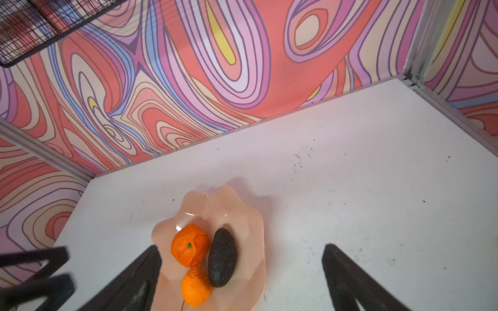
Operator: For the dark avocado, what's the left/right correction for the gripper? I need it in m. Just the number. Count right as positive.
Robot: -0.028
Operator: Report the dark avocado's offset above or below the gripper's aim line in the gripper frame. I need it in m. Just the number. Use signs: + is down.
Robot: 0.202
